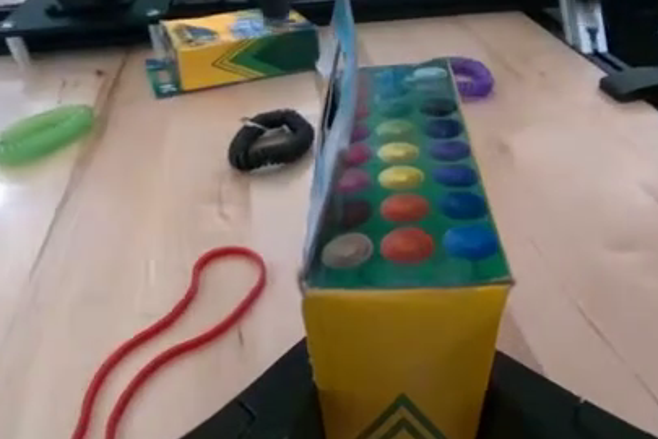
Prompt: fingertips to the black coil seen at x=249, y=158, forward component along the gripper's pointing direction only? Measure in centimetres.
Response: 17.7

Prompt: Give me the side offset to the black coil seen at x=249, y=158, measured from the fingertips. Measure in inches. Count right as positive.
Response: -2.4

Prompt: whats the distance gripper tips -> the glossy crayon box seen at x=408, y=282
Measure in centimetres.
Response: 4.6

